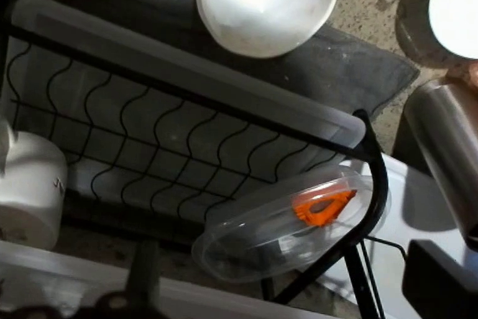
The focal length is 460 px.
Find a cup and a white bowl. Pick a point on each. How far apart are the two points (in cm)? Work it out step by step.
Cup: at (9, 204), depth ≈ 41.6 cm
White bowl: at (263, 14), depth ≈ 37.8 cm
Difference across the image ≈ 27.5 cm
Depth difference = 41.6 - 37.8 = 3.8 cm
Distance = sqrt(difference across the image^2 + depth difference^2) = sqrt(27.5^2 + 3.8^2) = 27.8 cm
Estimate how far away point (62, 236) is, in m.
0.575
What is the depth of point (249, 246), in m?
0.653
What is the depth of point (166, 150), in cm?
51.4
